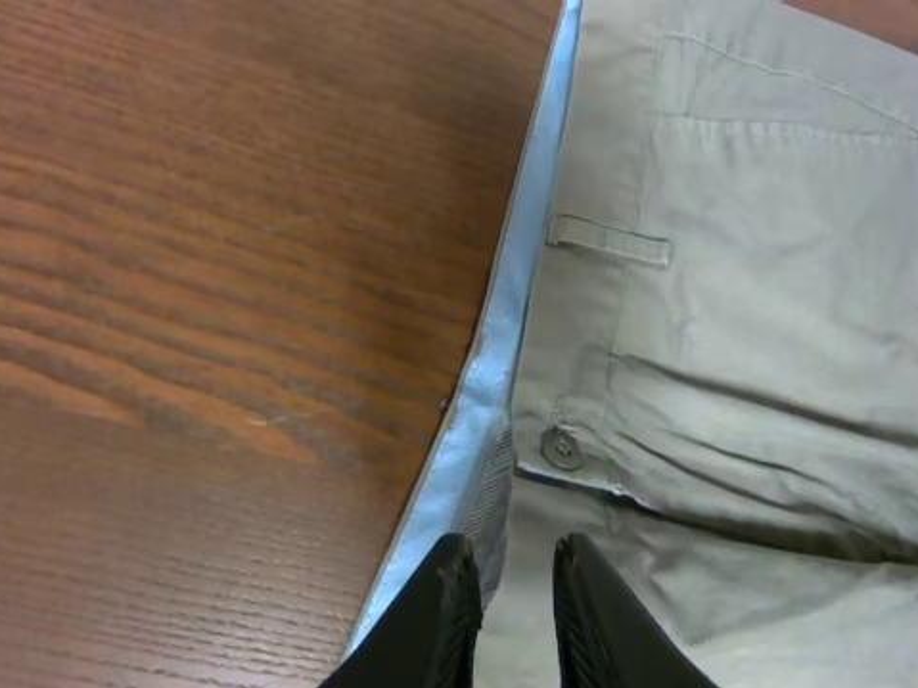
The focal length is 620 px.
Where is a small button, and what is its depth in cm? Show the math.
Location: (560, 449)
Endpoints: (544, 433), (578, 466)
Span in the image = sqrt((578 - 544)^2 + (466 - 433)^2) = 47 px
Real span: about 1.8 cm
Depth = focal length * real span / span in the image = 620 * 1.8 / 47 = 23.7 cm
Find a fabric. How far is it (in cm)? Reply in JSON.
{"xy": [821, 370], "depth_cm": 26.9}
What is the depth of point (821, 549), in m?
0.254
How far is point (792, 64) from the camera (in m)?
0.297
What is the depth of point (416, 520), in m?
0.219
